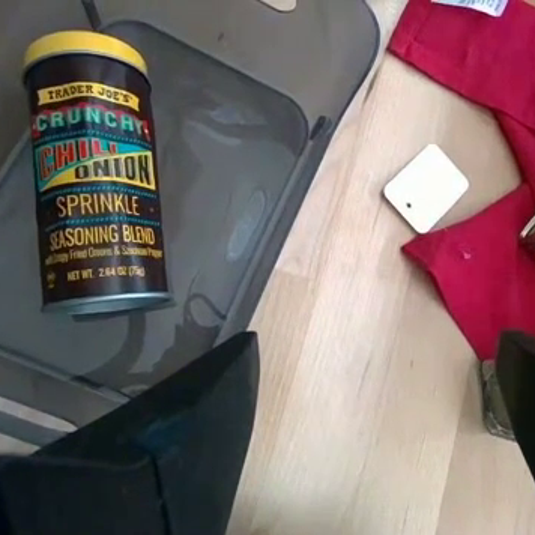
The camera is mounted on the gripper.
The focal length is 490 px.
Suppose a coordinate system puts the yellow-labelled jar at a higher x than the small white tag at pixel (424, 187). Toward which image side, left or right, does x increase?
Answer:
left
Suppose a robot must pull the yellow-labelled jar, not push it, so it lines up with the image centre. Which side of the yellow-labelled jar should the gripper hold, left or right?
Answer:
right
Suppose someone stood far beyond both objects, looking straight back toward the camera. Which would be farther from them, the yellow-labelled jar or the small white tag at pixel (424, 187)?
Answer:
the yellow-labelled jar
